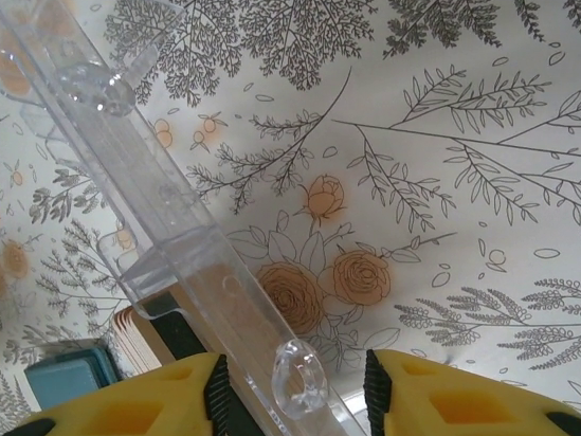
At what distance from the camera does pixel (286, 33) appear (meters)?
roughly 0.174 meters

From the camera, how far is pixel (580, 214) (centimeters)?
roughly 14.4 centimeters

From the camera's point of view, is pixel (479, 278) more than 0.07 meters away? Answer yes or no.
yes

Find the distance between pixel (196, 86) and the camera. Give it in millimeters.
roughly 199 millimeters

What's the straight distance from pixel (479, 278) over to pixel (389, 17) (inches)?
roughly 4.2 inches

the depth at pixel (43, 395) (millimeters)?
roughly 294 millimeters

